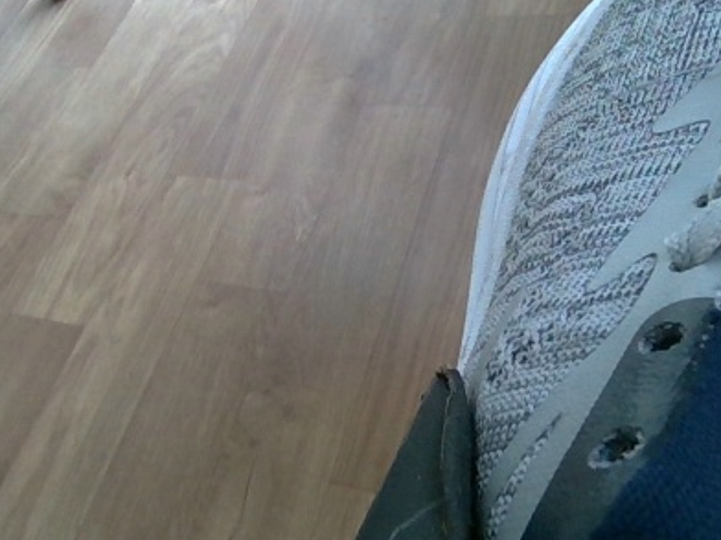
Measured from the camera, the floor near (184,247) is 795 mm away.
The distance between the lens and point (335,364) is 656 mm.
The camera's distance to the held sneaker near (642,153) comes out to 101 mm.
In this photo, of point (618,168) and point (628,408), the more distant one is point (618,168).
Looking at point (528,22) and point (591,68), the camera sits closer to point (591,68).
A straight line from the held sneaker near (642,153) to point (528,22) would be 735 mm long.
